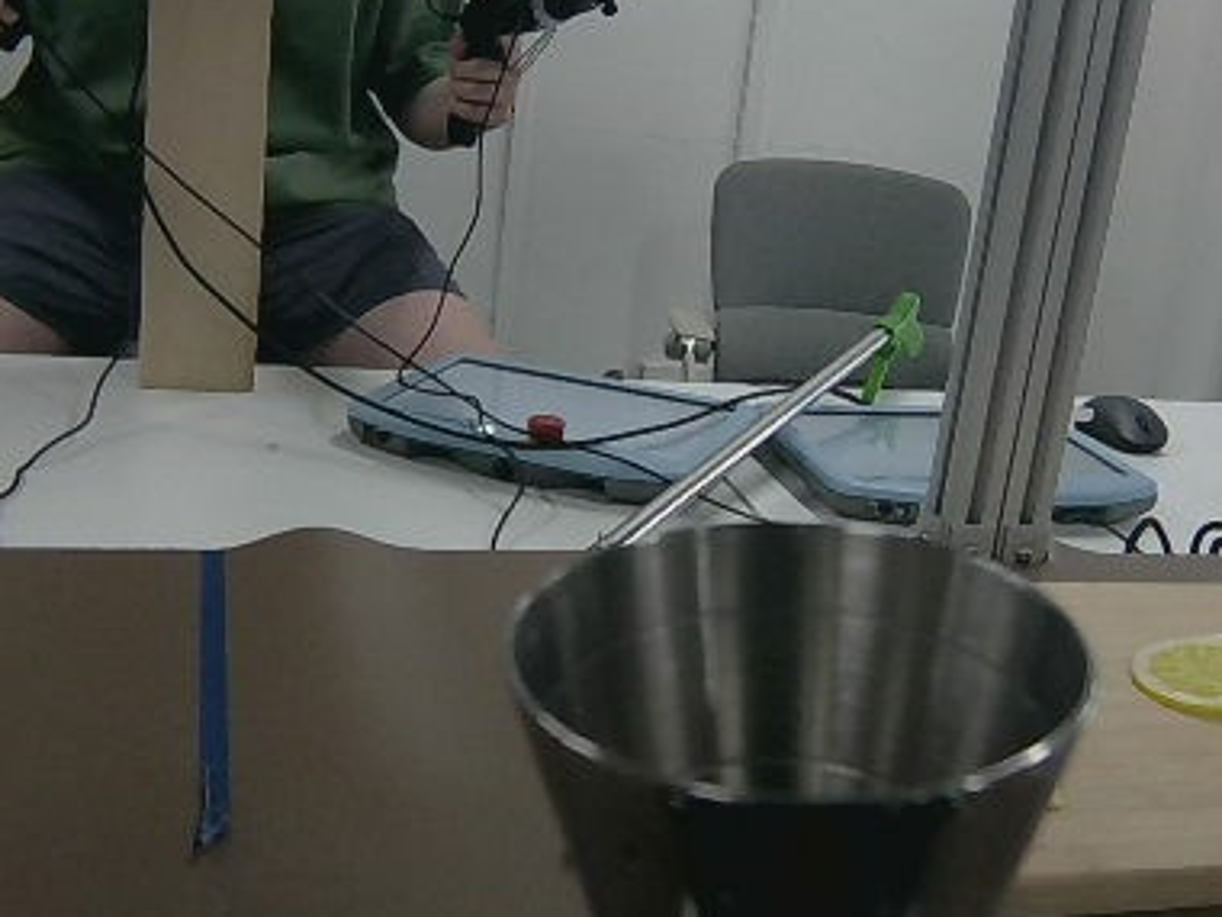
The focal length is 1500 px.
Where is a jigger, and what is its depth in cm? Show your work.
Location: (757, 892)
Edges: (564, 833), (1030, 833)
Size in the image = 1030 - 564 = 466 px
Actual size ≈ 5.3 cm
Distance from the camera = focal length · actual size / size in the image = 1500 · 5.3 / 466 = 17.1 cm
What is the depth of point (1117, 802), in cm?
54.1
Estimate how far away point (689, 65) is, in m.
2.705
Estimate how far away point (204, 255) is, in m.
1.250
